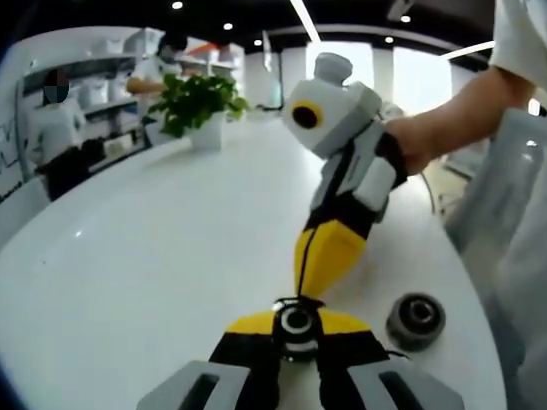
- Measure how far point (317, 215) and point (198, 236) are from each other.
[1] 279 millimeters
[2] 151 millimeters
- 2
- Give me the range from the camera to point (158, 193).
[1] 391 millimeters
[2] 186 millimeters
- 1
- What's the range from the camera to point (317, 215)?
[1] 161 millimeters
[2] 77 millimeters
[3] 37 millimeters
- 1
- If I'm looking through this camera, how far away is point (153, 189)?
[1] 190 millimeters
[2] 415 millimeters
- 2
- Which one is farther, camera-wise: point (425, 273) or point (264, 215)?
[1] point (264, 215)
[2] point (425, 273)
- 1
